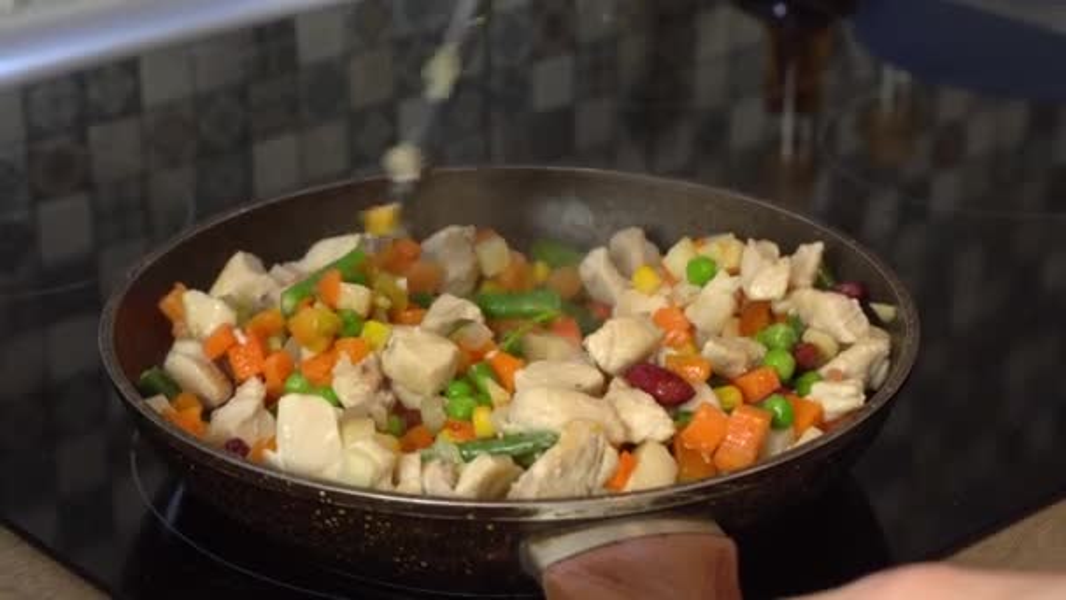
(1) Please report the distance between the lens and the white chicken cube at pixel [560, 413]. (Unit: cm) Reply in plain English.
Solution: From the viewpoint of this photo, the white chicken cube at pixel [560, 413] is 89.6 centimeters away.
(2) Is the surface at [244, 64] nearer to the point the photo was taken from than the red kidney bean at pixel [660, 385]? (yes/no)
Solution: No.
(3) depth of the pan rim at pixel [512, 507]
(Unit: cm) Reply in plain English.
Solution: In this image, the depth of the pan rim at pixel [512, 507] is roughly 83.2 centimeters.
(4) How far do you reckon the red kidney bean at pixel [660, 385] is from the white chicken cube at pixel [560, 413], in cm? Reply in plain English.
Solution: The direct distance between the red kidney bean at pixel [660, 385] and the white chicken cube at pixel [560, 413] works out to 4.2 centimeters.
(5) How do the surface at [71, 109] and the surface at [465, 335] compare, which is closer to the camera? Reply in plain English.
Solution: Looking at the surface at [71, 109] and the surface at [465, 335], what sits nearer the lens is the surface at [465, 335].
(6) How far is the orange carrot piece at pixel [742, 437] from the surface at [244, 64], in cm? Reply in plain English.
Solution: A string stretched from the orange carrot piece at pixel [742, 437] to the surface at [244, 64] would measure 39.9 centimeters.
